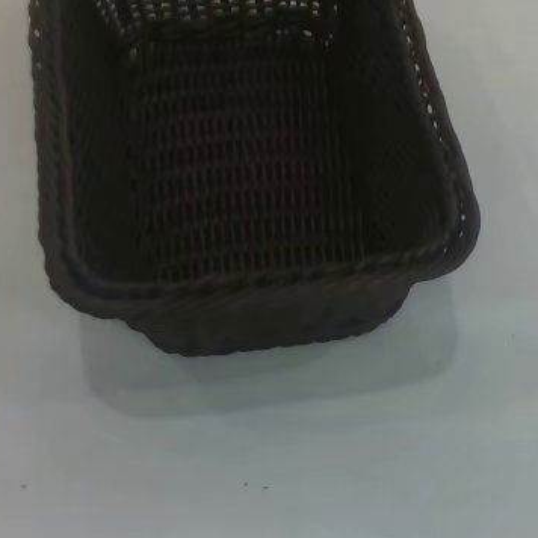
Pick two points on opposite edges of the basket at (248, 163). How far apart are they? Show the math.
Physical size ≈ 19.3 cm
Edges: (38, 176), (469, 176)
Apparent size = 469 - 38 = 431 px
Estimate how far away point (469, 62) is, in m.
0.620
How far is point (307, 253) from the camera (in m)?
0.520
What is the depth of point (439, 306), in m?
0.519
